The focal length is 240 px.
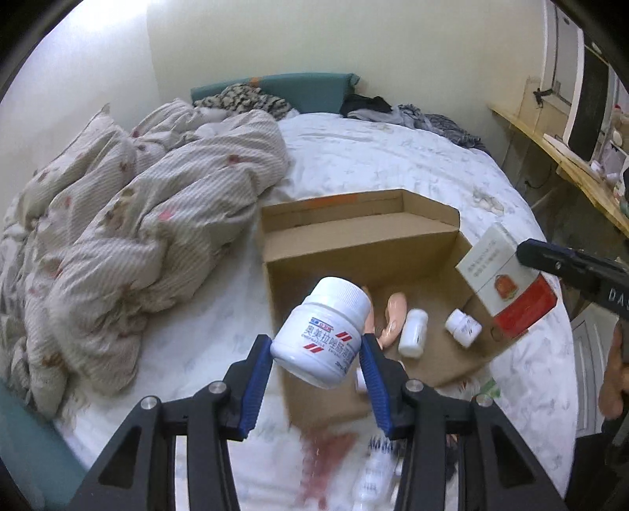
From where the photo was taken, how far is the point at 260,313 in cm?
34.5

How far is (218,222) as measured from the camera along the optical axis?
31.1 centimetres

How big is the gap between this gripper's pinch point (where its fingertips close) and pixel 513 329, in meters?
0.168

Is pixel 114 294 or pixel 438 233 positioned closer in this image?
pixel 114 294

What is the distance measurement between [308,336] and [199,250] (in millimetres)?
267

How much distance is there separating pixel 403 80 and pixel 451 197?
0.719m

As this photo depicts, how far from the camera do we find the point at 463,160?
63.6 centimetres

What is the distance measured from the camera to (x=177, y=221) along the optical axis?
27.7cm

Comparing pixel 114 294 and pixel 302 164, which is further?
pixel 302 164

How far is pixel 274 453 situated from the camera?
0.220 meters

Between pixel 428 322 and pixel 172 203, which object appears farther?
pixel 428 322

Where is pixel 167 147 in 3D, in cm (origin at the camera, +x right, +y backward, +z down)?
(-39.5, -48.8, -34.1)

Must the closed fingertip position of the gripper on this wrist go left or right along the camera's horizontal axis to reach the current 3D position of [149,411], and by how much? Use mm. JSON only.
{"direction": "left", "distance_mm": 53}

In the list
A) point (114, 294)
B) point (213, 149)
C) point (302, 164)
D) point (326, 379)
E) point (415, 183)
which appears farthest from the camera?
point (302, 164)

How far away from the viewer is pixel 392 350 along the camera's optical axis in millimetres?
300

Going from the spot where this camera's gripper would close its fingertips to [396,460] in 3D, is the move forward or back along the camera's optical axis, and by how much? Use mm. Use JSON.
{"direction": "forward", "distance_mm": 56}

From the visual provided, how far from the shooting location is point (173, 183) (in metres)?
0.292

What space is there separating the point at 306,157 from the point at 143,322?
23.23 inches

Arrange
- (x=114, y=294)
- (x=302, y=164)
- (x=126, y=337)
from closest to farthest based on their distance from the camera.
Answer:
(x=114, y=294) → (x=126, y=337) → (x=302, y=164)

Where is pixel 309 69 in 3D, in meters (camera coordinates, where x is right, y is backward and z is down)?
(-0.032, -0.821, -0.959)

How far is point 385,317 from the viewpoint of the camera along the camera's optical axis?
335 mm

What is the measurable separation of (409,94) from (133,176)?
1.089 m

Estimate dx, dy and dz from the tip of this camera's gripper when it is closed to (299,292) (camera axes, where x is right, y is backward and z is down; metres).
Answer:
(-0.022, -0.194, -0.013)

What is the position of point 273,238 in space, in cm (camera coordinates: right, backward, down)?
(-6.8, -38.2, -6.1)

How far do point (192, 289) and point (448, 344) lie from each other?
15.42 inches

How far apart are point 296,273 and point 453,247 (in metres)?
0.239

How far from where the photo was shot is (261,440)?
23.0cm
